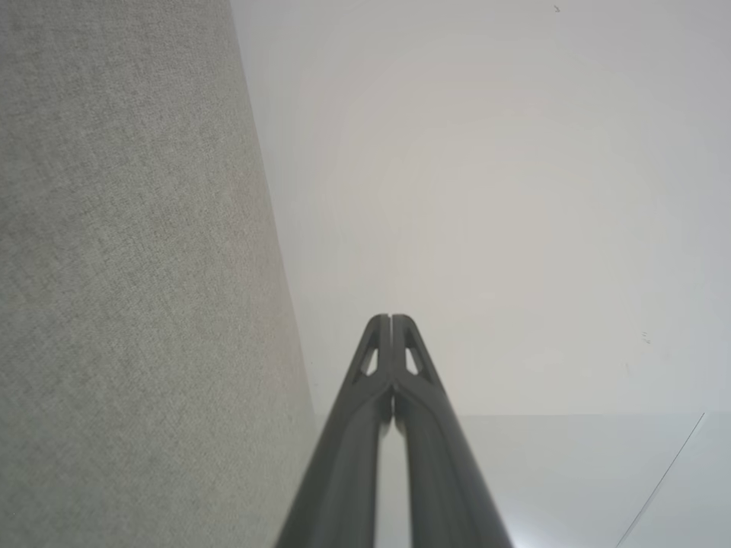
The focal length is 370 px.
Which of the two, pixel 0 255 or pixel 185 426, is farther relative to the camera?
pixel 185 426

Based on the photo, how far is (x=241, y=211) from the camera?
0.318m

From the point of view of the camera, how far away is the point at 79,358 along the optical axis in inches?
6.22

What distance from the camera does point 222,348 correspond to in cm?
27.0

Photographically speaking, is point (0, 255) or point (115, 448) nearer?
point (0, 255)

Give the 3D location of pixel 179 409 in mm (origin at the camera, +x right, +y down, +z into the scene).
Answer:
(-107, 78, 217)

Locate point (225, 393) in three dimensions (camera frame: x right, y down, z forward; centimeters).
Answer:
(-10.0, 8.7, 27.1)

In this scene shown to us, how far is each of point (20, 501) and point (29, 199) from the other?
0.109 metres

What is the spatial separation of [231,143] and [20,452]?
0.794 feet

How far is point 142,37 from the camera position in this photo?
0.204m

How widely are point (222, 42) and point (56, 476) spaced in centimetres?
30.6

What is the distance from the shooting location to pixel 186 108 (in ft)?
0.802

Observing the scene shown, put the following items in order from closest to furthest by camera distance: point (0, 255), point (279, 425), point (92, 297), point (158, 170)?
point (0, 255) → point (92, 297) → point (158, 170) → point (279, 425)

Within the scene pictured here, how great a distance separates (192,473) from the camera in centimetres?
22.7

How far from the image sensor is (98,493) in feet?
0.536

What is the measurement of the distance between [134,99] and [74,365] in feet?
0.431

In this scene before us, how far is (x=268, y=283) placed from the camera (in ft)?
1.224

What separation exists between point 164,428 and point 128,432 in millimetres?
25

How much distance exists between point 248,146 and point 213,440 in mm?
244

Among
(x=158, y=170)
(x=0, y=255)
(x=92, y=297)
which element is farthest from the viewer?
(x=158, y=170)

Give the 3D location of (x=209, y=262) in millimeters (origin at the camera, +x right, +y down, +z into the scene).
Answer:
(-104, -7, 258)

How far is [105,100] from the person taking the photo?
17.7 centimetres

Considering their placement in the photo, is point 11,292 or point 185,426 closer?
point 11,292
